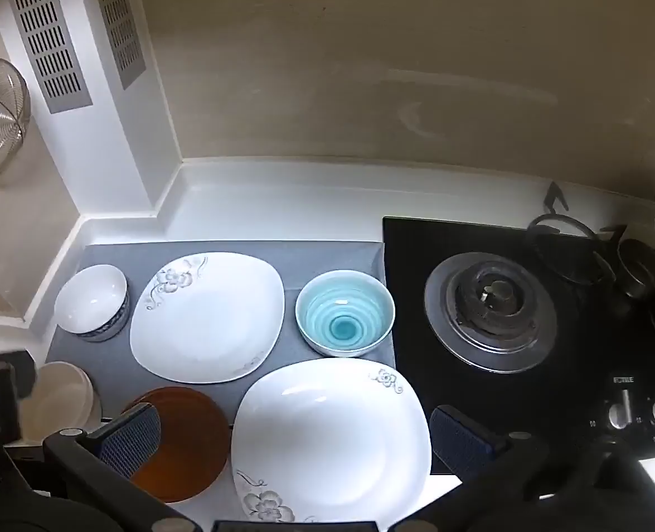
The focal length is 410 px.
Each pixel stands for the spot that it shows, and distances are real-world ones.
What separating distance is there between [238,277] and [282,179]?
0.234 meters

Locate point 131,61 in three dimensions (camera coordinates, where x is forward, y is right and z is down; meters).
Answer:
(0.501, -0.274, -0.305)

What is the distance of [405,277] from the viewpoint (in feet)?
1.959

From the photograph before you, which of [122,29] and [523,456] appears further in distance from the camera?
[122,29]

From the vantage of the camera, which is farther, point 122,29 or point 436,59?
point 436,59

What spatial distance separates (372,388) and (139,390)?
29.3cm

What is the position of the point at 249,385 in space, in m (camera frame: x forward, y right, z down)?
(0.483, -0.094, 0.144)

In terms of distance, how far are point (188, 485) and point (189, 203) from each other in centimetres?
48.9

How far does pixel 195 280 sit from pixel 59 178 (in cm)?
29.1

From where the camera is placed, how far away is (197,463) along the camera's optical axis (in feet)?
1.341

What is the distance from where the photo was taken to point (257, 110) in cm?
64.1

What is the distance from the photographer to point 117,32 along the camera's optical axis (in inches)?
17.78

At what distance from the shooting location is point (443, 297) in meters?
0.570

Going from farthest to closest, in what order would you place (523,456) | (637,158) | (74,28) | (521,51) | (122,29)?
(637,158) > (521,51) > (122,29) > (74,28) > (523,456)

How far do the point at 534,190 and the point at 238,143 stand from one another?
1.763ft

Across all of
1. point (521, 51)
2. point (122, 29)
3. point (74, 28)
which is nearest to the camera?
point (74, 28)

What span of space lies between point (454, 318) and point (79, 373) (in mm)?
497

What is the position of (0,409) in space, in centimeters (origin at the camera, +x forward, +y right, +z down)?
(8.1, -8.7, 3.6)

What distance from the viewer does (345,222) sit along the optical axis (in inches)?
26.50

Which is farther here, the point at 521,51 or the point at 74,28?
the point at 521,51

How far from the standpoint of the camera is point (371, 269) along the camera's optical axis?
0.601 metres

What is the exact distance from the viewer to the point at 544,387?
479 millimetres

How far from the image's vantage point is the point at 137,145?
0.556m
